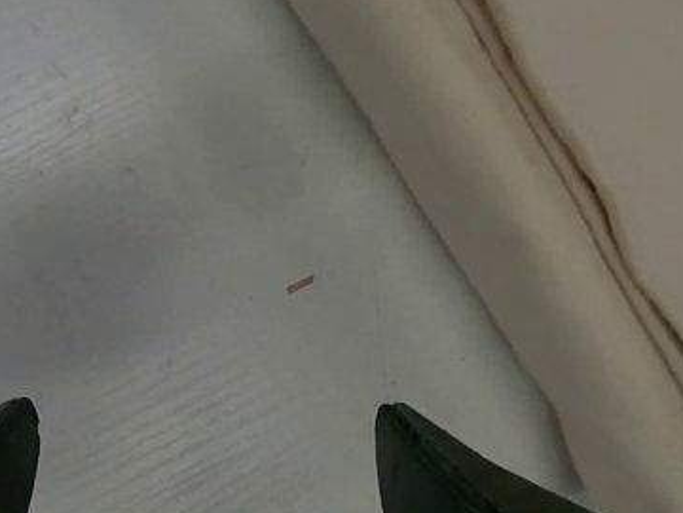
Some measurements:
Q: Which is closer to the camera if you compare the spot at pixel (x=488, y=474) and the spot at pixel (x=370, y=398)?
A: the spot at pixel (x=488, y=474)
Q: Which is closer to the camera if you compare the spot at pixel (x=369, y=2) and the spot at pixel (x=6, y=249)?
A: the spot at pixel (x=6, y=249)
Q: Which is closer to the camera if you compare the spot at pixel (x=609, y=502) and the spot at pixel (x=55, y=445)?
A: the spot at pixel (x=55, y=445)
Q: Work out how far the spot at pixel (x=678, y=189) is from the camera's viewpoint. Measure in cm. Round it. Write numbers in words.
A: thirty-two centimetres
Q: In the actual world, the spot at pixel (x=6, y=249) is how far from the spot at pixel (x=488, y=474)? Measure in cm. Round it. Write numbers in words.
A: seventeen centimetres
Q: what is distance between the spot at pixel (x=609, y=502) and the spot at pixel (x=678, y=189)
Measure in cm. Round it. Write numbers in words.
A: twelve centimetres
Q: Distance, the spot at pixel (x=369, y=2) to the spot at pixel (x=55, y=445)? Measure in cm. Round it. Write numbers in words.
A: eighteen centimetres
